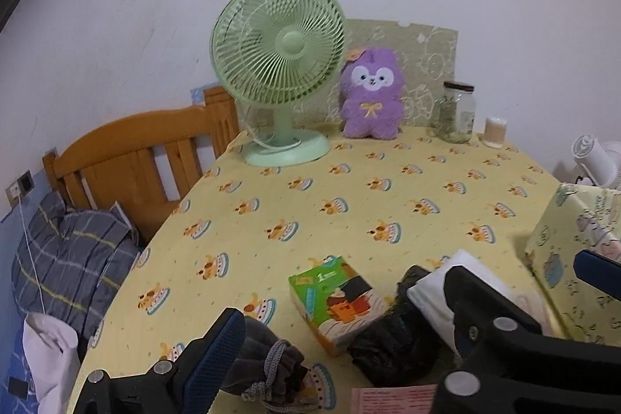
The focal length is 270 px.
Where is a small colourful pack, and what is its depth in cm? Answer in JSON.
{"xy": [336, 302], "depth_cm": 19.5}
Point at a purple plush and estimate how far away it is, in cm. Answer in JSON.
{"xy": [371, 79], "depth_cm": 50.3}
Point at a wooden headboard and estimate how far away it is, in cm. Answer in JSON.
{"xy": [133, 185], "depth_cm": 66.0}
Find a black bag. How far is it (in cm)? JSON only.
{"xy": [395, 352], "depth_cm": 15.9}
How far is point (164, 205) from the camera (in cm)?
72.2
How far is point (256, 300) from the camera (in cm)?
22.4
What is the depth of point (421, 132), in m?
0.61
